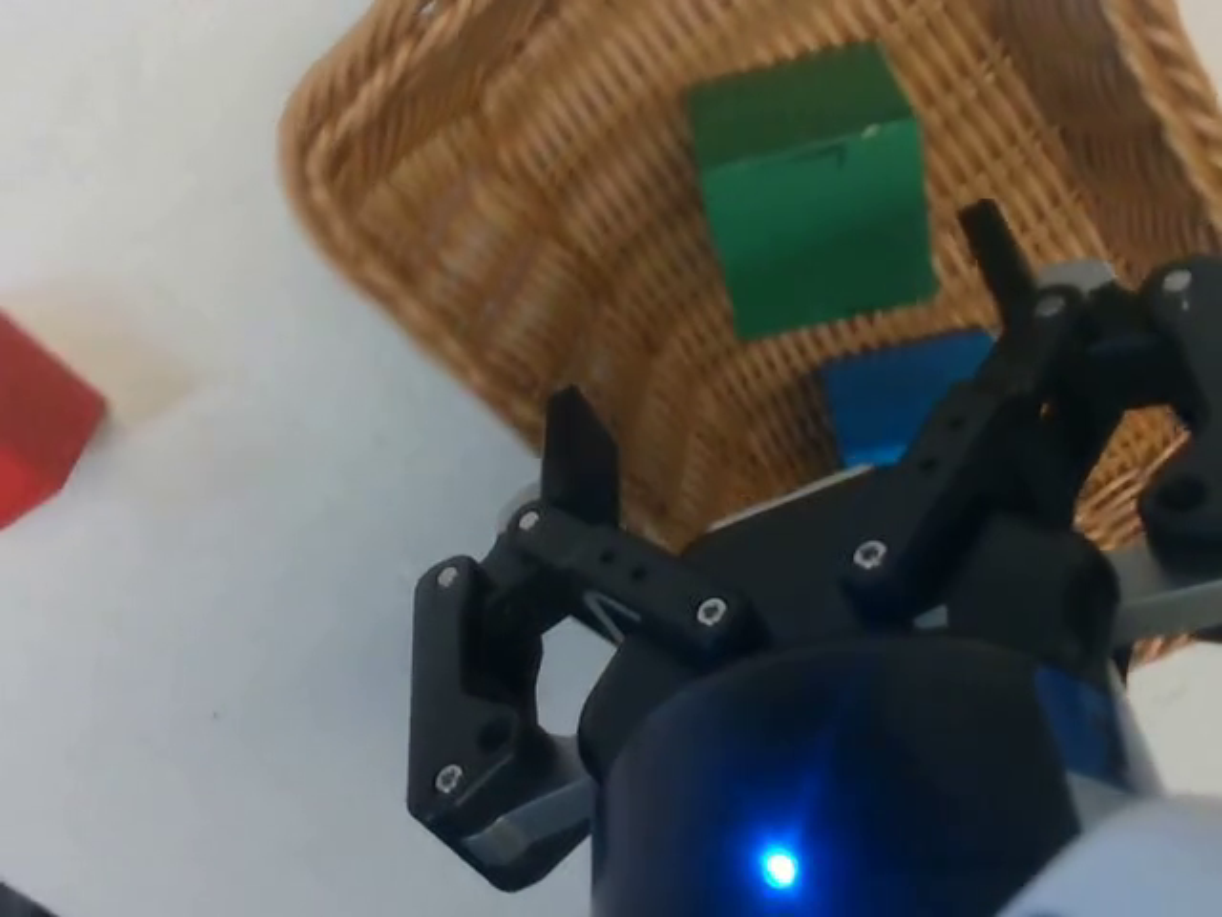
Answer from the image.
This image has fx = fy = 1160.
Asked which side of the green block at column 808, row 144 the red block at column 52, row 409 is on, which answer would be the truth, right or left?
left
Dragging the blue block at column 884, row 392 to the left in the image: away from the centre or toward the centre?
toward the centre
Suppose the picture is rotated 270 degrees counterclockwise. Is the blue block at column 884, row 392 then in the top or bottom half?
bottom
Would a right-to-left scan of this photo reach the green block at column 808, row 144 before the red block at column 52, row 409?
yes
